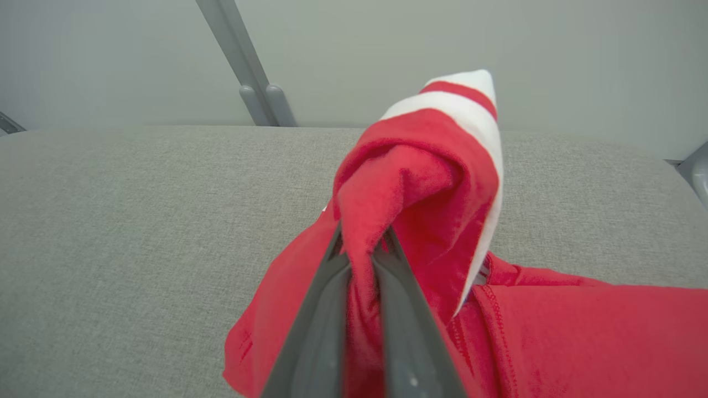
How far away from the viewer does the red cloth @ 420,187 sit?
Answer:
The camera is 9.3 cm from the red cloth @ 420,187.
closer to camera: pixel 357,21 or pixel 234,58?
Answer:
The closer one is pixel 357,21.
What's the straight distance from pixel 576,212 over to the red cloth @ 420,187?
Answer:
It comes to 23.6 cm.
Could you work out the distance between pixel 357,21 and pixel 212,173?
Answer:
Roughly 35.7 cm.
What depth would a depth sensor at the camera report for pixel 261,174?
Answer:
It's roughly 30.1 cm from the lens.
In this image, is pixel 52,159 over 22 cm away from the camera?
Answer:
yep
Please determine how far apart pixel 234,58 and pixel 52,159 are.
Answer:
It's about 35.7 cm.
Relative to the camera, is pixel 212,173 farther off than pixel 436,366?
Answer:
yep
